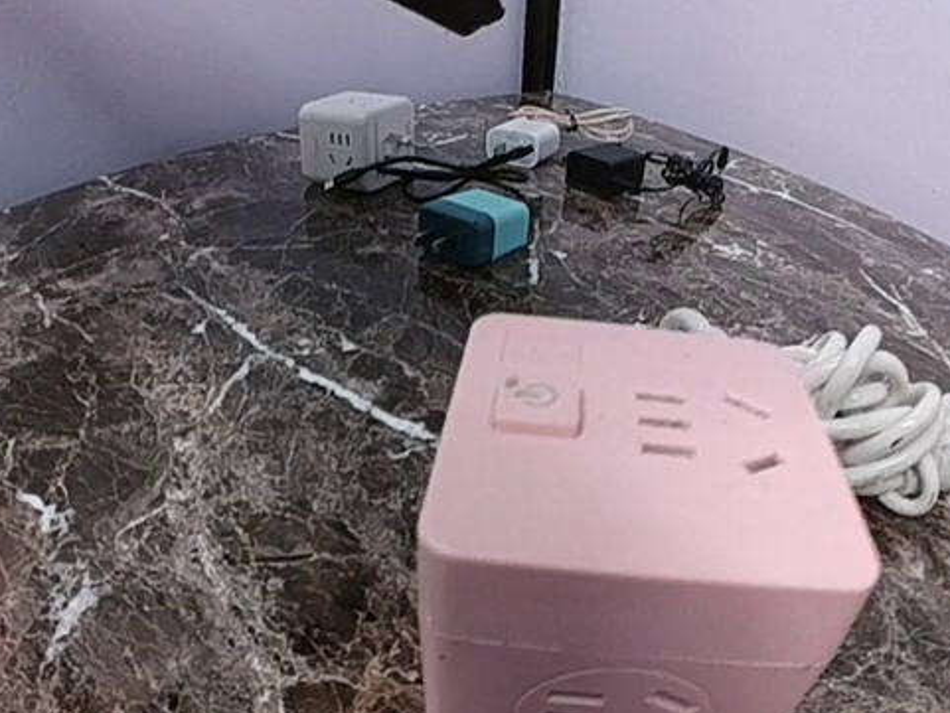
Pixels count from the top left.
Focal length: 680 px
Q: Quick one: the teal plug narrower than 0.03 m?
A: No.
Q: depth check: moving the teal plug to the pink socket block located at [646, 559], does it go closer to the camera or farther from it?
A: Closer.
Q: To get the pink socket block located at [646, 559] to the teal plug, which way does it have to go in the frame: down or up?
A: Up.
